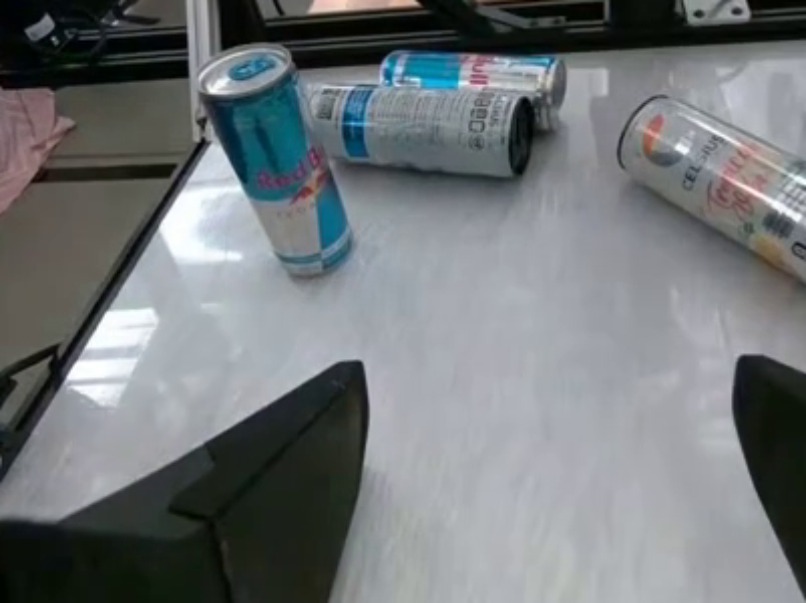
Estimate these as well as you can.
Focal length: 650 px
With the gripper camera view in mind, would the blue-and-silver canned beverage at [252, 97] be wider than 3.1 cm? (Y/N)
Y
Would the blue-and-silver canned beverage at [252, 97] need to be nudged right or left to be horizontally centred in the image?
Right
